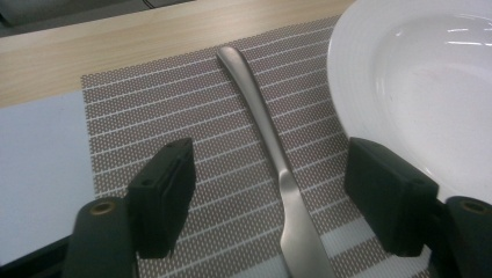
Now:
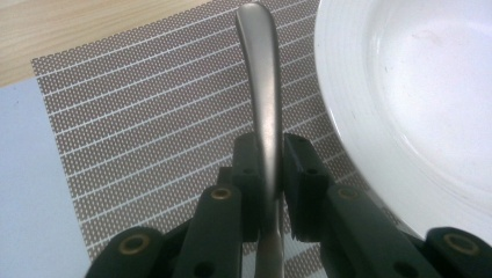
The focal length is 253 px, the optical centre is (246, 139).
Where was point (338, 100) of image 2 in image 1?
[350, 112]
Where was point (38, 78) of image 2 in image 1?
[84, 90]
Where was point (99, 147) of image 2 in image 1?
[127, 151]
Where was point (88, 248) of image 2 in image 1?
hidden
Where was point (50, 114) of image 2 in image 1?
[88, 120]
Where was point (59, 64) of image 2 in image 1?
[103, 80]
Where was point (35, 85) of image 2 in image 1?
[80, 96]
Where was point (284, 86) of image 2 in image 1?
[299, 109]
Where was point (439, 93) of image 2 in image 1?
[442, 121]
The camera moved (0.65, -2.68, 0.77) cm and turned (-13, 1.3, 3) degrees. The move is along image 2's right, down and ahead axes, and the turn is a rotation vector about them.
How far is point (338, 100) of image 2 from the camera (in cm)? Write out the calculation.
In image 1: (350, 112)
Lens distortion: small
Without the rotation = (350, 112) rotated by (13, -1.3, -3) degrees = (346, 46)
Shift in y = 46 - 100 = -54 px
Pixels from centre = 46 - 139 = -93 px
Depth = (focal length · move down - pixels from centre · move ahead) / shift = (253 · (-2.68) - (-93) · 0.77) / (-54) = (-678.04 - (-71.61)) / (-54) = -606.43 / (-54) = 11.2 cm
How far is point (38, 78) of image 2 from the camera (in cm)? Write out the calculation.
In image 1: (84, 90)
Lens distortion: small
Without the rotation = (84, 90) rotated by (13, -1.3, -3) degrees = (60, 35)
Shift in y = 35 - 78 = -43 px
Pixels from centre = 35 - 139 = -104 px
Depth = (focal length · move down - pixels from centre · move ahead) / shift = (253 · (-2.68) - (-104) · 0.77) / (-43) = (-678.04 - (-80.08)) / (-43) = -597.96 / (-43) = 13.9 cm
